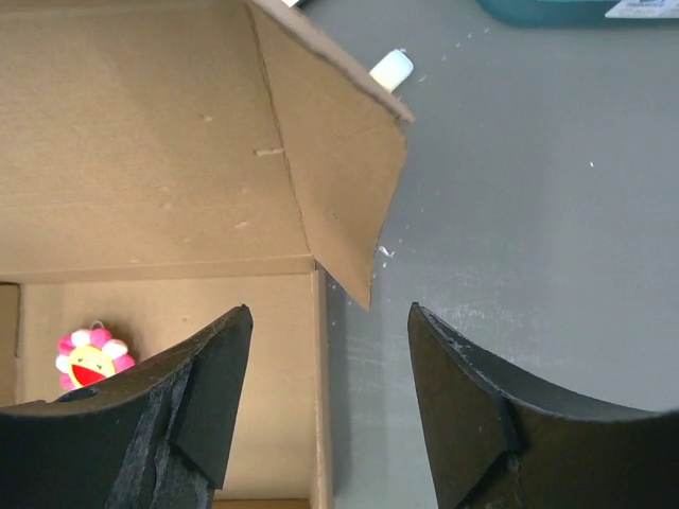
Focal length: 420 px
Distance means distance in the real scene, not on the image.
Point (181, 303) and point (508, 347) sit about 10.4 in from each other.
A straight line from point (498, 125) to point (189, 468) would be 12.7 in long.
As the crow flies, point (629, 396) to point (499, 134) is 8.7 in.
